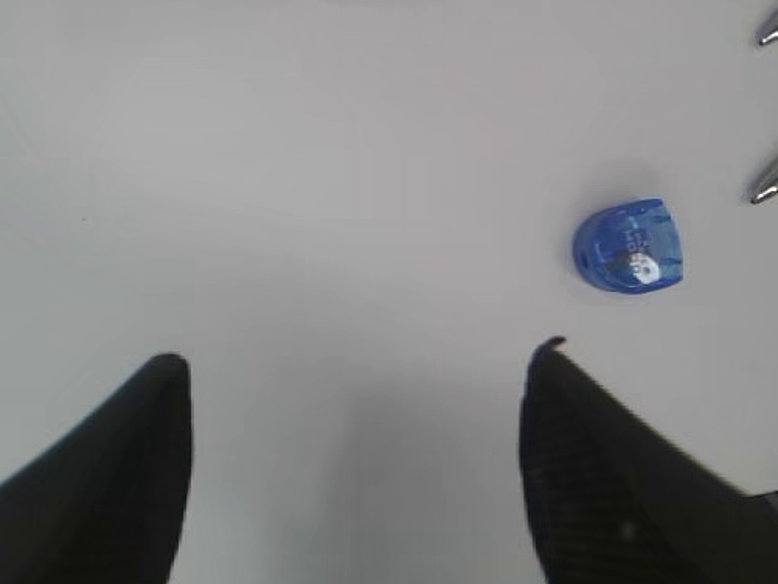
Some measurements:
The forward offset of the blue translucent pencil sharpener from the gripper's fingertips along the tool axis is 18.0cm.
To grasp the blue translucent pencil sharpener, the jaws have to slide right.
